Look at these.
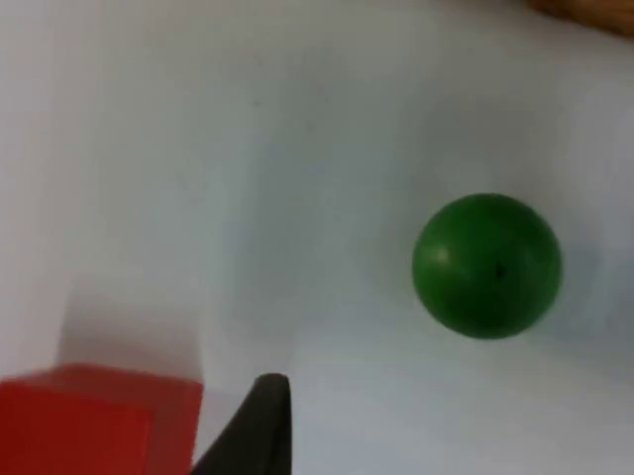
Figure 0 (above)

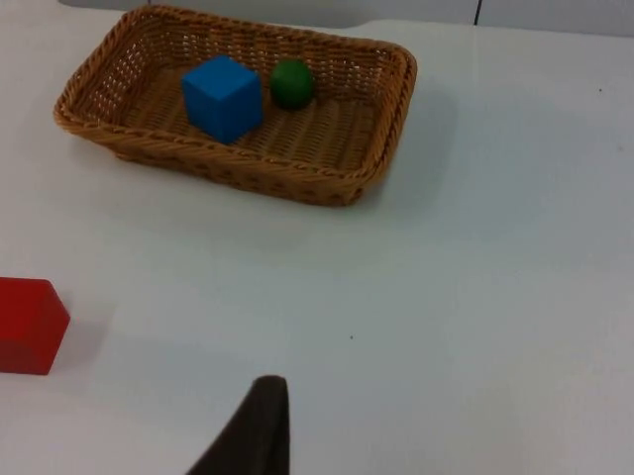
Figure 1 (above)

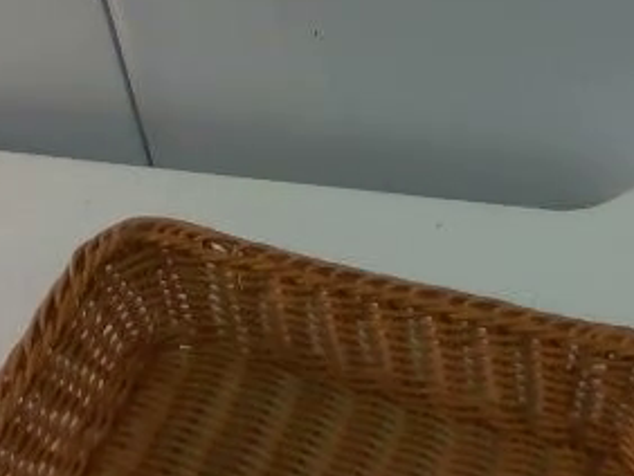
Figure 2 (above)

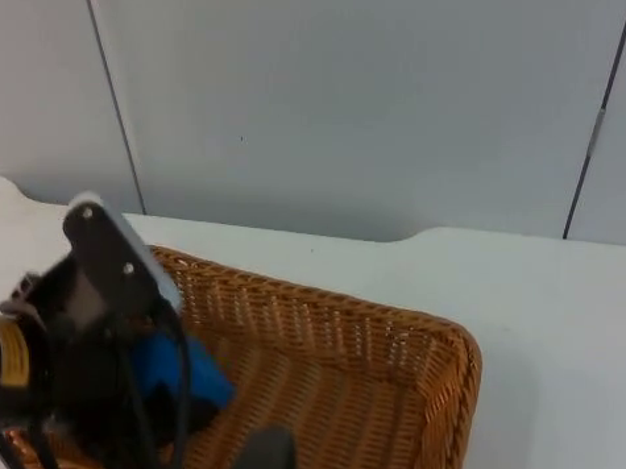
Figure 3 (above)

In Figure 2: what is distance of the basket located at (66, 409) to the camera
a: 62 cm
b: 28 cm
a: 62 cm

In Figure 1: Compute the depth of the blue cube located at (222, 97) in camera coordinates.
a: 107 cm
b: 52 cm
b: 52 cm

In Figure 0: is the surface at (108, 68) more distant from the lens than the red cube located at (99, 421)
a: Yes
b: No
a: Yes

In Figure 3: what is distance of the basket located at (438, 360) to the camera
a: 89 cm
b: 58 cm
b: 58 cm

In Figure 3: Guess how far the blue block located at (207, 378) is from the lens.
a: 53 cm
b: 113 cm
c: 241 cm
a: 53 cm

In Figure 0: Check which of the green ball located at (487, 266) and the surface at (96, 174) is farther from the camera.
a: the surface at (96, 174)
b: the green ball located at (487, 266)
a: the surface at (96, 174)

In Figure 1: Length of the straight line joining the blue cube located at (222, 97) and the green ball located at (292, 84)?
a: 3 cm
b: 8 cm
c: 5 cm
b: 8 cm

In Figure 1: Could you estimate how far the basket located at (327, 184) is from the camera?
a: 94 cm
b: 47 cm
b: 47 cm

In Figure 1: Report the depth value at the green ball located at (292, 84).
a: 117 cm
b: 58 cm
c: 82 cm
b: 58 cm

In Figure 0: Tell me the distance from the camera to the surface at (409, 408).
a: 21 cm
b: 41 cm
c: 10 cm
a: 21 cm

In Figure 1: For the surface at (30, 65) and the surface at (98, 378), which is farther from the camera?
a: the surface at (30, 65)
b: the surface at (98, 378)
a: the surface at (30, 65)

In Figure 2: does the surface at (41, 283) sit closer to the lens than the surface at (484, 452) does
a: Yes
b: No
b: No

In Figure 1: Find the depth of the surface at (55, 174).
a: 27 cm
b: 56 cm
b: 56 cm

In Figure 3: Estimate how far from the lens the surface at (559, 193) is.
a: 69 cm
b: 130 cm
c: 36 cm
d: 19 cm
a: 69 cm

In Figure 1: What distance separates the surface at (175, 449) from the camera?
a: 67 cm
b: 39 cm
b: 39 cm

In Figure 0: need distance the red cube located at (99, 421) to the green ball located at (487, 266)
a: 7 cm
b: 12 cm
b: 12 cm

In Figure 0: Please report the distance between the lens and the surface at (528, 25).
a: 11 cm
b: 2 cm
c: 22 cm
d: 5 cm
c: 22 cm

